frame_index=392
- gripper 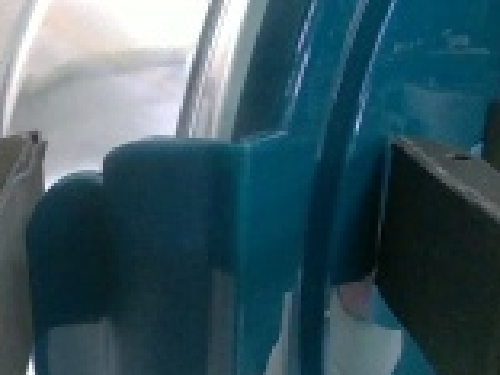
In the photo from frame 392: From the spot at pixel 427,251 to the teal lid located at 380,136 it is three centimetres.
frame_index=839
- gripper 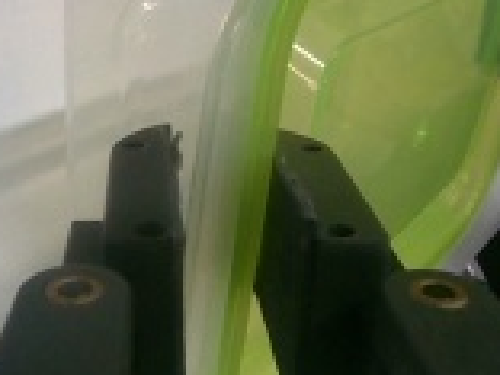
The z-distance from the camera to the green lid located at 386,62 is nineteen centimetres.
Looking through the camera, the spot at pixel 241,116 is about ten centimetres away.
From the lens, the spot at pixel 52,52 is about eighteen centimetres away.
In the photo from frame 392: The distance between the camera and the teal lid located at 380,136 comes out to twelve centimetres.
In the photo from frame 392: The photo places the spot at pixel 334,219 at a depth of eleven centimetres.
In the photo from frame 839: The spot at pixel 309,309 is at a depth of nine centimetres.
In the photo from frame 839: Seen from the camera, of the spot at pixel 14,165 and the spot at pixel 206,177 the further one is the spot at pixel 14,165.
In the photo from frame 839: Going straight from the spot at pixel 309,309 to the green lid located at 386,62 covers twelve centimetres.
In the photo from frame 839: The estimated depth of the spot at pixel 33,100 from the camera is seventeen centimetres.
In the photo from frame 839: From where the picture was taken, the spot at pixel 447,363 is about seven centimetres away.
